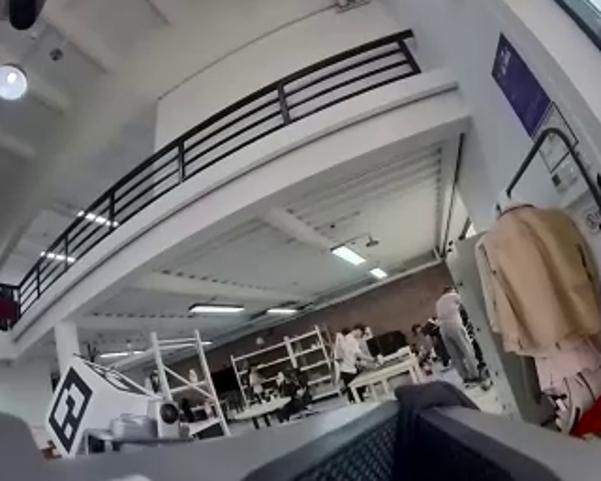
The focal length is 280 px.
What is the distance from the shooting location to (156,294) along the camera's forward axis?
4.053 m

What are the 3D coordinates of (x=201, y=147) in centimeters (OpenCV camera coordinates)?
(-110.6, -99.7, 324.3)

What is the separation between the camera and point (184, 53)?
11.731 feet

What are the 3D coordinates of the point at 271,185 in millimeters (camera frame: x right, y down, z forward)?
(-244, -447, 2428)

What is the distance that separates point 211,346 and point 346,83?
6.133 metres

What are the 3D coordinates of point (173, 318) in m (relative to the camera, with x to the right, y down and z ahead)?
(-2.297, 1.310, 5.176)

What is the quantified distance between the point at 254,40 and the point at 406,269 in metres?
4.559

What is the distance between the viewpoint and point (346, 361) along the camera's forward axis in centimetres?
446.1

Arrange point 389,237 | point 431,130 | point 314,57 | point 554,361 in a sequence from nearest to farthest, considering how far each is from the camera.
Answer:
point 554,361, point 431,130, point 314,57, point 389,237

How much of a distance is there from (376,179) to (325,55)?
145.8cm

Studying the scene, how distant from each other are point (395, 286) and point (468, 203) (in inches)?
111.39

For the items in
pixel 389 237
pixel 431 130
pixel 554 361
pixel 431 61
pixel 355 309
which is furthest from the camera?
pixel 355 309

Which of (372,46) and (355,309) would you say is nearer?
(372,46)

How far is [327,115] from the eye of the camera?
223.2 centimetres

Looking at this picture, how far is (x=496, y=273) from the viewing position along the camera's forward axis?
1.123 meters

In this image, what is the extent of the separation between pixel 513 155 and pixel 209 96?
3.446 metres

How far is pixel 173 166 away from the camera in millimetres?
3393

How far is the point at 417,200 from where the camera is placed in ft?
12.035

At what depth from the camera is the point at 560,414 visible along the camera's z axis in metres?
0.875

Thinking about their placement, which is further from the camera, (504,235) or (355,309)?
(355,309)

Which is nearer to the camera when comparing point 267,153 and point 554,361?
point 554,361

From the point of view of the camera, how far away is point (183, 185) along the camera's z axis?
282.0 cm

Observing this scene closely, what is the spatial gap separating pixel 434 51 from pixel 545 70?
1529 millimetres
